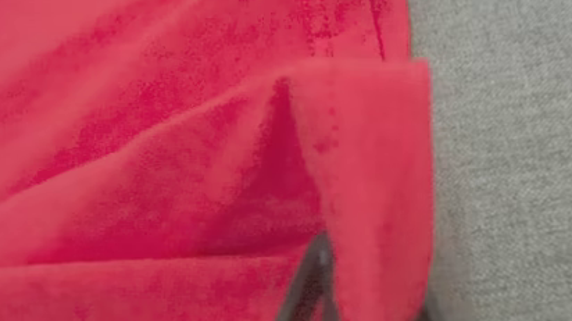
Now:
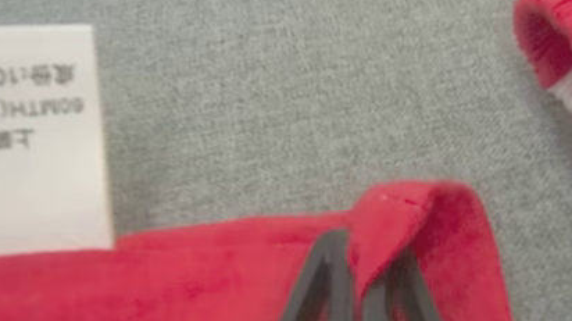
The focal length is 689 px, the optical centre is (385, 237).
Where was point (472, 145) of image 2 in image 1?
out of view
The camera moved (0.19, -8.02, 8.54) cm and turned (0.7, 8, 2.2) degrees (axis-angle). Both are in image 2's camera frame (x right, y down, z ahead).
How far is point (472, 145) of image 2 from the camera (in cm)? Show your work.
Same point in image 1: out of view, so can't triangulate
Depth ≈ 11.4 cm
